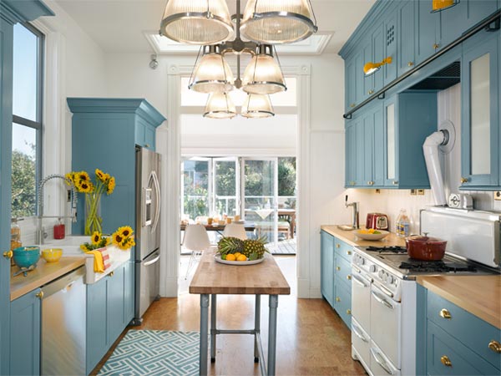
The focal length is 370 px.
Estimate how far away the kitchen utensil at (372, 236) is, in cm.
346.4
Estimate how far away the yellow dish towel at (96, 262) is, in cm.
269.5
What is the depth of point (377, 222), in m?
4.19
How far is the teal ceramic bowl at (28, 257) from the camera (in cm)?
220.5
